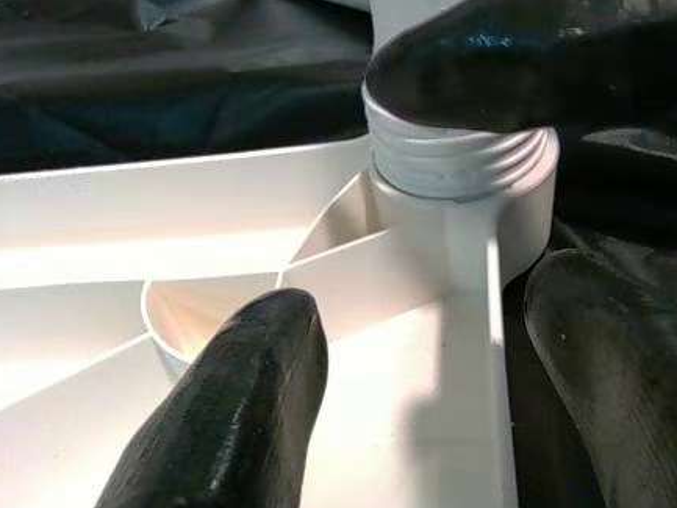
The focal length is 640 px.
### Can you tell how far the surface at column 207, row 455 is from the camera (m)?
0.063 m

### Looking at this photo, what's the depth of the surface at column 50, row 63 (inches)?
11.8 in

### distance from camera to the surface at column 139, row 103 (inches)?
10.1 in

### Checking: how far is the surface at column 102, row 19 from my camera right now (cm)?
35.4 cm

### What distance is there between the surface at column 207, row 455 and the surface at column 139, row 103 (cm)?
21.8 cm

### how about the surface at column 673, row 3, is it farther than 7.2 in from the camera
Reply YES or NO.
NO

